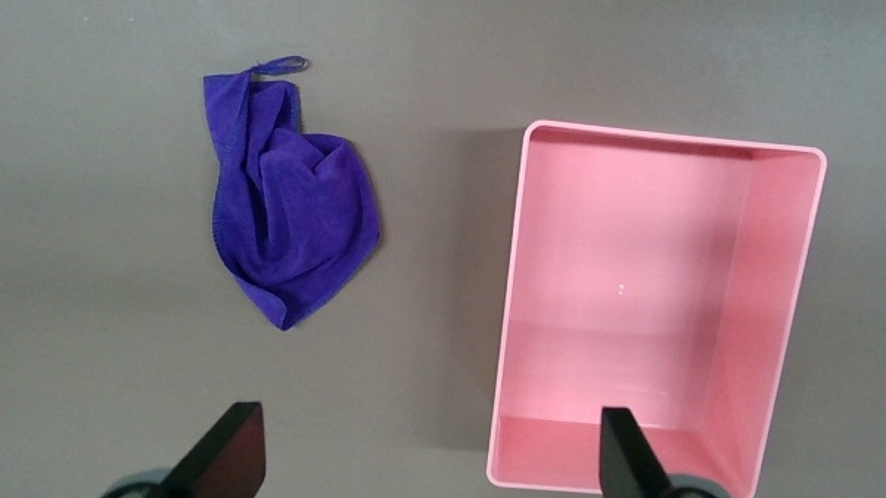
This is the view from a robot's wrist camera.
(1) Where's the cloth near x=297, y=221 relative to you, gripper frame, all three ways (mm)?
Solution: Approximately 150 mm left, 7 mm up and 367 mm forward.
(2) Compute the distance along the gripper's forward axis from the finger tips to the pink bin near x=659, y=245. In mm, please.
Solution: 388 mm forward.
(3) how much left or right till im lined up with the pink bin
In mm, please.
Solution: 193 mm right, roughly.
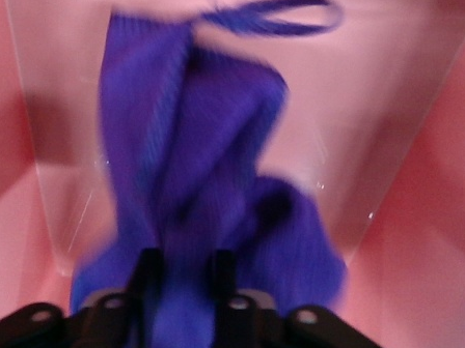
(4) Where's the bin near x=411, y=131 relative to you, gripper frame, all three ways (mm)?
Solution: Approximately 119 mm right, 51 mm up and 62 mm forward.
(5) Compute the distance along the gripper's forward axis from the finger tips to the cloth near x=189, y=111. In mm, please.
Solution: 5 mm forward.
